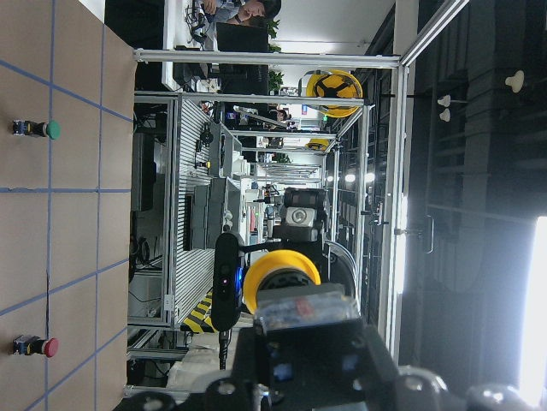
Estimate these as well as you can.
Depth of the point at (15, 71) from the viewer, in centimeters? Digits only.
79.1
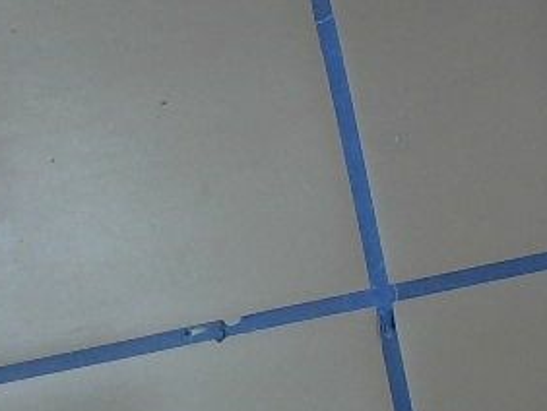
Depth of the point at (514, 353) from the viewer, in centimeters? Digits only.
51.1
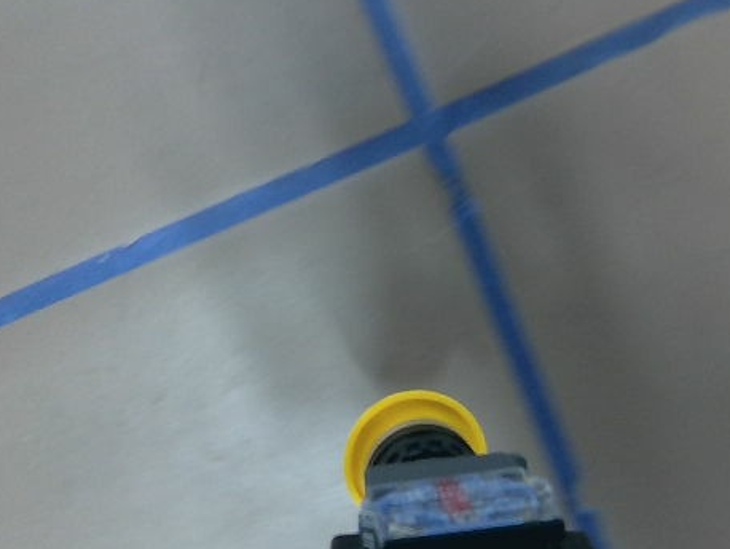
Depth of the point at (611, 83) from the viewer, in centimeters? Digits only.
28.7
